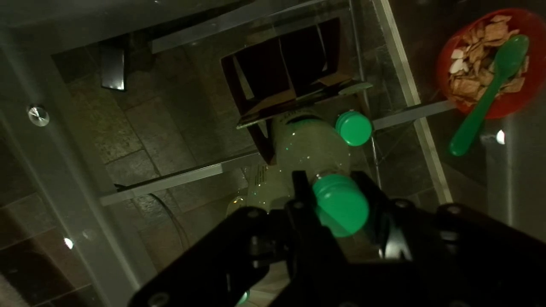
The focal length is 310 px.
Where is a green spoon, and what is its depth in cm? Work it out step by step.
Location: (487, 97)
Endpoints: (458, 156), (522, 35)
Span in pixels = sqrt((522 - 458)^2 + (156 - 35)^2) = 137 px
Actual span: about 15.6 cm
Depth = focal length * actual span / span in pixels = 310 * 15.6 / 137 = 35.3 cm
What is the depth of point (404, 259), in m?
0.10
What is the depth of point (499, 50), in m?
0.37
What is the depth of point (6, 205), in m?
1.27
